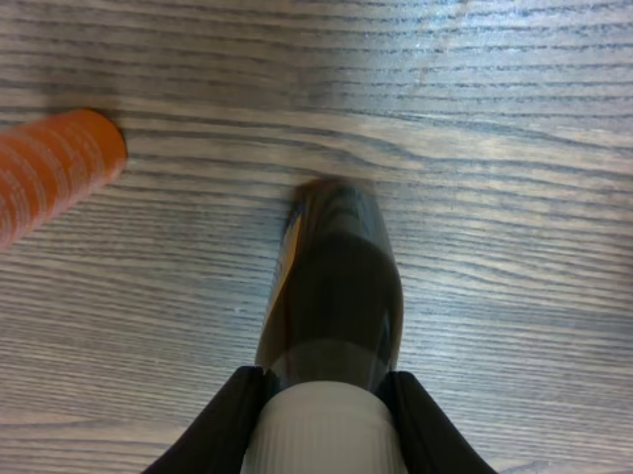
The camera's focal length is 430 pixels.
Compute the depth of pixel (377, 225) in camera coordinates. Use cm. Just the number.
14.7
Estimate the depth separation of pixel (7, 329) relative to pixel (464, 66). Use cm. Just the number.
6.2
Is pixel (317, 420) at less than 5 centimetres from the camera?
no
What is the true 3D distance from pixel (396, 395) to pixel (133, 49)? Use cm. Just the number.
13.3
